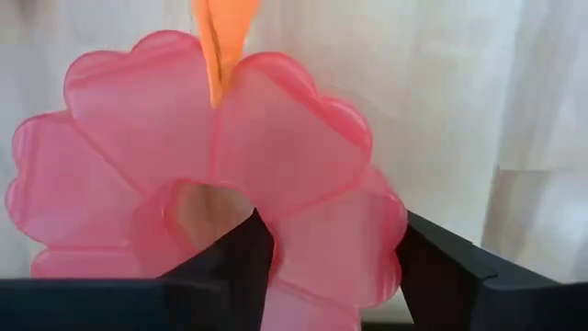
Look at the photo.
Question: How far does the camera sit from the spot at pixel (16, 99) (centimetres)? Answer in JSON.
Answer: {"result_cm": 14.1}

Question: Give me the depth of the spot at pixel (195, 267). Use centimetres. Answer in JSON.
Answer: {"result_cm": 6.2}

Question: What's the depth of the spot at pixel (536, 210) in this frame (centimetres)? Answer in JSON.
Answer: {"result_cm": 14.7}

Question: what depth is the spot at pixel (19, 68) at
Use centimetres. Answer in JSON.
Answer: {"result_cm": 13.7}

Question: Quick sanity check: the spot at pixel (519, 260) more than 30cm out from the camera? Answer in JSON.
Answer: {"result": false}

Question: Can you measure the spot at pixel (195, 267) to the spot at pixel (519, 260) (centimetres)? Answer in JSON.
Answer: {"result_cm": 16.7}

